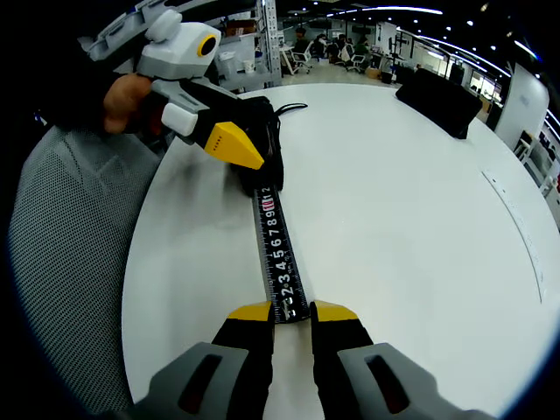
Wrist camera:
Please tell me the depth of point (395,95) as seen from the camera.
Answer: 37.8 centimetres
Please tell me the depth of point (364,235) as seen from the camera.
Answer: 15.4 centimetres
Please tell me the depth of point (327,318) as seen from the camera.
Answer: 8.3 centimetres
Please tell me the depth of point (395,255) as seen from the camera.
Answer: 14.0 centimetres
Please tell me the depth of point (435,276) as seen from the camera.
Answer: 12.2 centimetres
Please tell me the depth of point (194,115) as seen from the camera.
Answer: 11.8 centimetres
